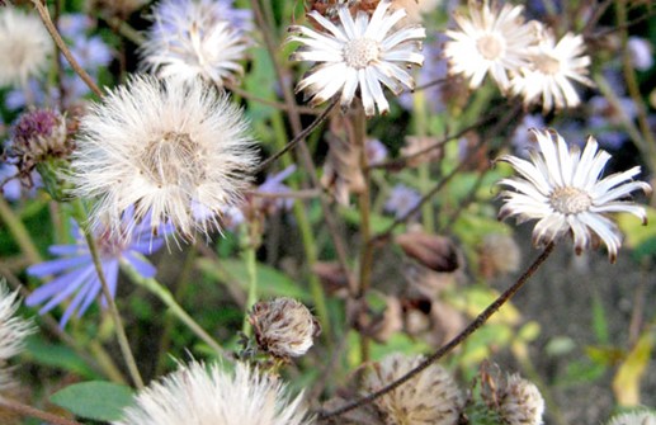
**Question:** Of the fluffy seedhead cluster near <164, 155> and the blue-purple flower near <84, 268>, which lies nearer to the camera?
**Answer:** The fluffy seedhead cluster

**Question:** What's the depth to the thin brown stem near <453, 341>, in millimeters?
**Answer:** About 160 mm

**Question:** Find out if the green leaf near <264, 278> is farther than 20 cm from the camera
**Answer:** Yes

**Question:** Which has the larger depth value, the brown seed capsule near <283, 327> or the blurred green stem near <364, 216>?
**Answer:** The blurred green stem

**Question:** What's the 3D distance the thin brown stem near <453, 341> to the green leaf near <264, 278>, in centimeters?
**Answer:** About 11.5 cm

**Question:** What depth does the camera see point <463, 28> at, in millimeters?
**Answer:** About 197 mm

